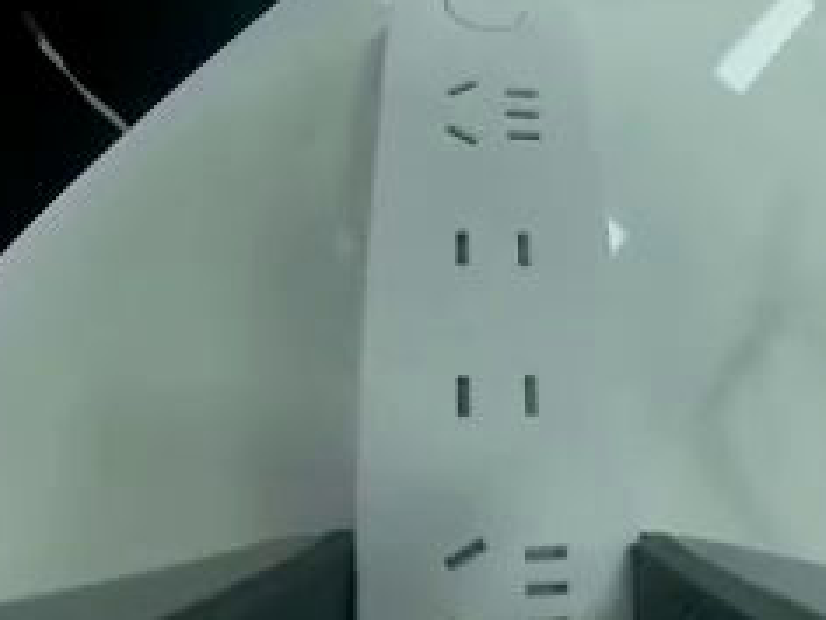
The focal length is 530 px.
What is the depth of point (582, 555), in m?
0.10
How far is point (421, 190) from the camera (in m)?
0.12
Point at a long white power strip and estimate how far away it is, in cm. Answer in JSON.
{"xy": [495, 383], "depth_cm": 10.6}
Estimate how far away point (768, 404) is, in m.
0.14
